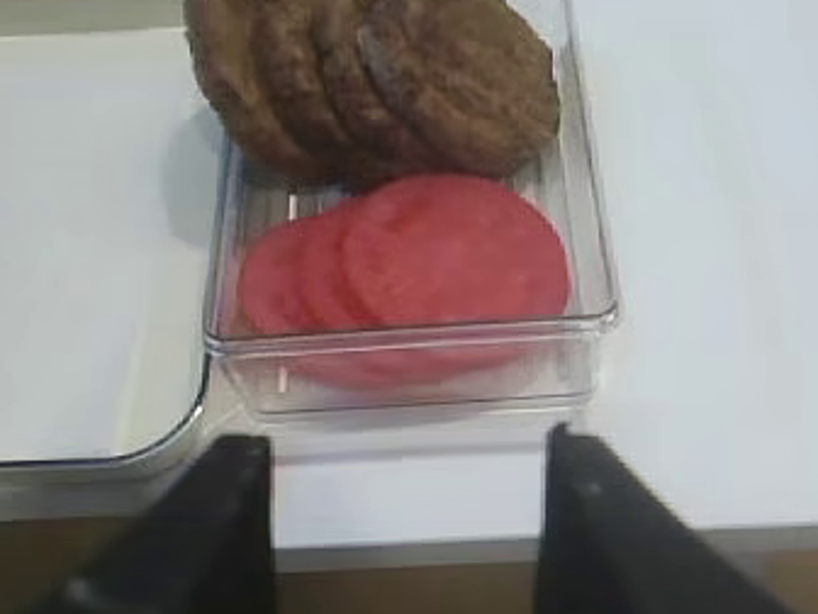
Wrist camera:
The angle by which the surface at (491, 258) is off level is 14 degrees.
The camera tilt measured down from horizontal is 53 degrees.
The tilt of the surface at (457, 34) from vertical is 47 degrees.
